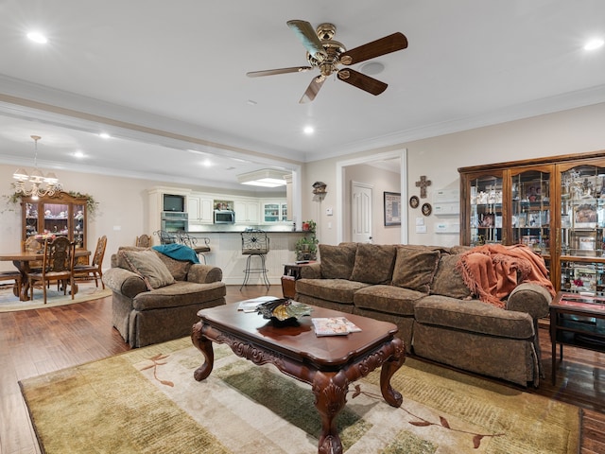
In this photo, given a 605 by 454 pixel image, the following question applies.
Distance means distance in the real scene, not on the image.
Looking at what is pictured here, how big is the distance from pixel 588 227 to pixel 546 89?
5.20 ft

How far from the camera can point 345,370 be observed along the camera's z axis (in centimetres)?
148

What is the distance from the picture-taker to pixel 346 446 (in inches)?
59.8

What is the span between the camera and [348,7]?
2.12 metres

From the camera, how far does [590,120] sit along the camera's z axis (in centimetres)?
343

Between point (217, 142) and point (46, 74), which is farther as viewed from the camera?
point (217, 142)

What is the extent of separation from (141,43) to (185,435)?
9.42 ft

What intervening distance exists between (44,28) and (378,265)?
142 inches

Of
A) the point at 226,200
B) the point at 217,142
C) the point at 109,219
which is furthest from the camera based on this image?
the point at 226,200

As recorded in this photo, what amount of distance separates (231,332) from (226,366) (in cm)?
67

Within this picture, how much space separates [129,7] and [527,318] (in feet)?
11.6

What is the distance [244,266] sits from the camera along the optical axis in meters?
5.99

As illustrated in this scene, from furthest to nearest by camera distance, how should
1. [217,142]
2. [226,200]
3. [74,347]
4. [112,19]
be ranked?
1. [226,200]
2. [217,142]
3. [74,347]
4. [112,19]

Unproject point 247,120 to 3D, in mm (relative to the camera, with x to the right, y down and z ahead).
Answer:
(-790, -1520, 4320)

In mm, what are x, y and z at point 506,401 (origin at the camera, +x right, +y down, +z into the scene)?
(1308, 1119, 1940)

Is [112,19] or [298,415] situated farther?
[112,19]

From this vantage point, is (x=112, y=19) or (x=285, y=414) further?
(x=112, y=19)

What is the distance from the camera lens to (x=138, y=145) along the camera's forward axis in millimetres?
5352

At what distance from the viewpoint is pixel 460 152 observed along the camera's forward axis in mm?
4352

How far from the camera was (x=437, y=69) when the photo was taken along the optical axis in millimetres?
2943

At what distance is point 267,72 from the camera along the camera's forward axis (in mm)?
2275

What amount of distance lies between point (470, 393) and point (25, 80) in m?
4.90

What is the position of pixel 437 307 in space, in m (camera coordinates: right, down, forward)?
(1.10, 0.66, 2.46)
